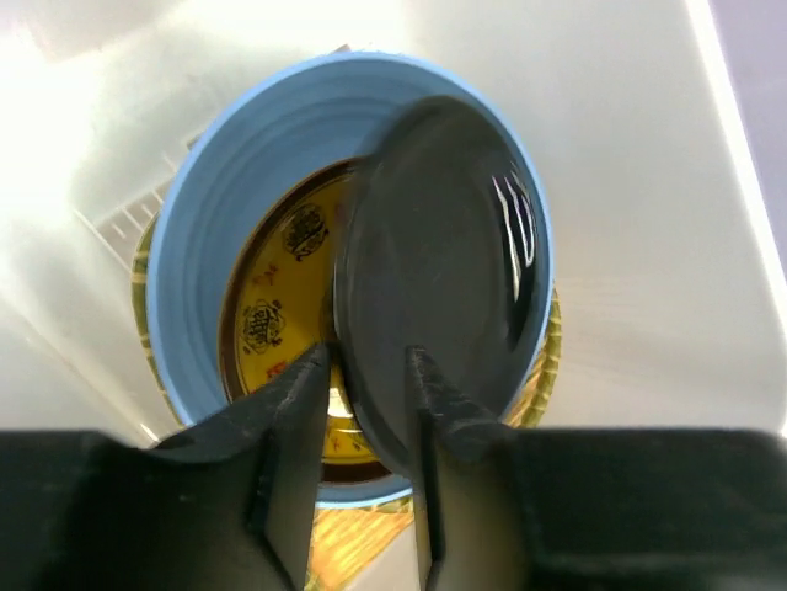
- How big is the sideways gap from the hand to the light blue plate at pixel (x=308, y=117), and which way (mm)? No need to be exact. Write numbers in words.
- Twenty-four millimetres to the left.
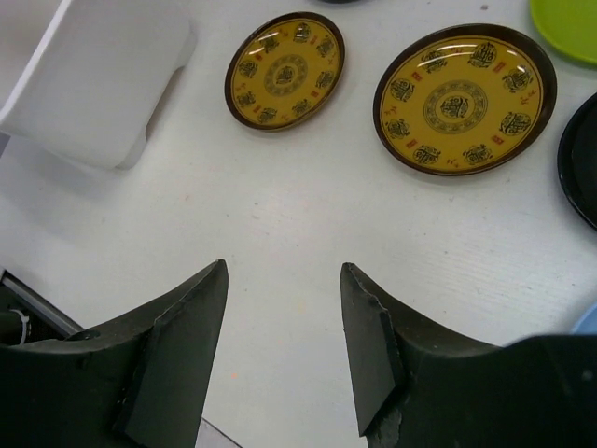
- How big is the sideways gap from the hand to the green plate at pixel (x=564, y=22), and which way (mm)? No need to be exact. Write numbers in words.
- Two hundred thirty-two millimetres to the right.
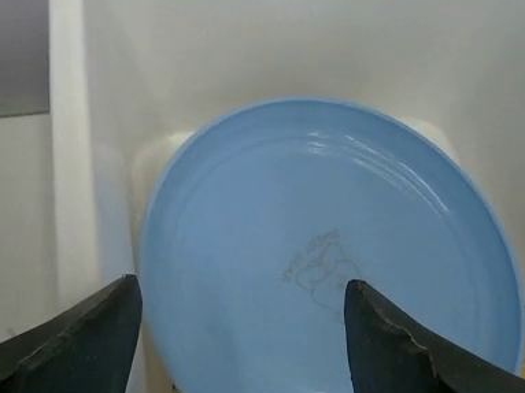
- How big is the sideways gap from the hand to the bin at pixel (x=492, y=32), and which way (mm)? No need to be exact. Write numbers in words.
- One hundred forty-three millimetres to the right.
